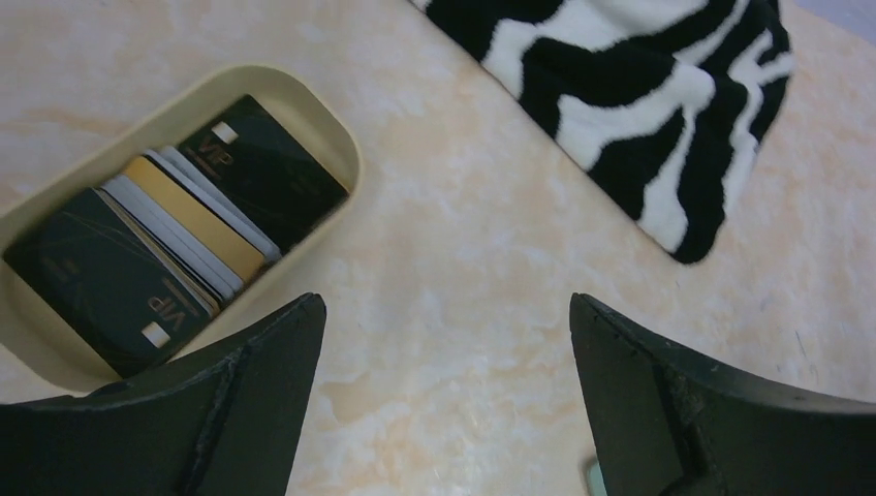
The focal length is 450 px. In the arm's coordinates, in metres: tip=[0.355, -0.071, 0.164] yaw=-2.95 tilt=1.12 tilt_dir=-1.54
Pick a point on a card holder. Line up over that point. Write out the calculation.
Card holder: at (62, 362)
Spot straight below the gripper: (373, 326)
Error right in the picture: about -0.155 m
Error up in the picture: about -0.022 m
Picture right, in the arm's axes = (cos(yaw), sin(yaw)) = (cos(-2.95), sin(-2.95)) = (-0.982, -0.190)
Picture up, in the arm's axes = (-sin(yaw), cos(yaw)) = (0.190, -0.982)
Move = error right * picture right + error up * picture up = -0.155 * (-0.982, -0.190) + (-0.022) * (0.190, -0.982) = (0.148, 0.051) m
New position = tip + move = (0.355, -0.071) + (0.148, 0.051) = (0.503, -0.020) m
Distance to move = sqrt(0.148^2 + 0.051^2) = 0.157 m
Lined up before moving (within 0.02 m)? 0.157 >= 0.02, so no
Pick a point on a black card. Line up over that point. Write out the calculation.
Black card: at (245, 152)
Spot straight below the gripper: (373, 326)
Error right in the picture: about -0.084 m
Error up in the picture: about 0.098 m
Picture right, in the arm's axes = (cos(yaw), sin(yaw)) = (cos(-2.95), sin(-2.95)) = (-0.982, -0.190)
Picture up, in the arm's axes = (-sin(yaw), cos(yaw)) = (0.190, -0.982)
Move = error right * picture right + error up * picture up = -0.084 * (-0.982, -0.190) + 0.098 * (0.190, -0.982) = (0.101, -0.080) m
New position = tip + move = (0.355, -0.071) + (0.101, -0.080) = (0.456, -0.151) m
Distance to move = sqrt(0.101^2 + (-0.080)^2) = 0.129 m
Lined up before moving (within 0.02 m)? 0.129 >= 0.02, so no
